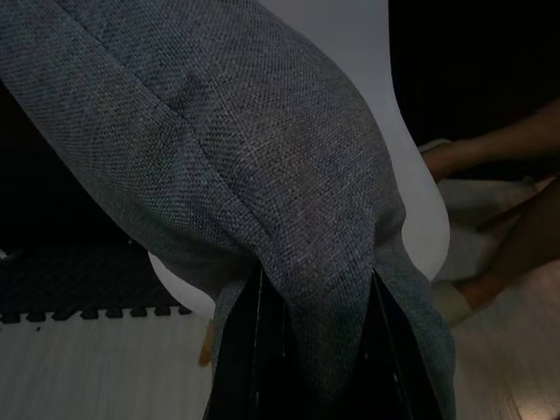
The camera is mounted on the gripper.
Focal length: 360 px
Judge whether the spot at 165,38 lies more than 18 cm away from the camera. True or false?
=> false
Give me the depth of the spot at 257,327. Answer in cm.
=> 6.7
which one closer to camera, the spot at 324,281 or the spot at 511,308?
=> spot at 324,281
What's the depth to the spot at 41,305? Answer in cm.
=> 78.6
Report the point-to-point distance between the spot at 257,327 and the spot at 511,308. Answer in cm.
=> 111.6
Checking: how far is the spot at 212,189 from my camera right now? Answer in cm.
=> 7.2
Any idea how far the spot at 324,281 is from the spot at 165,38? Answer in cm.
=> 6.0
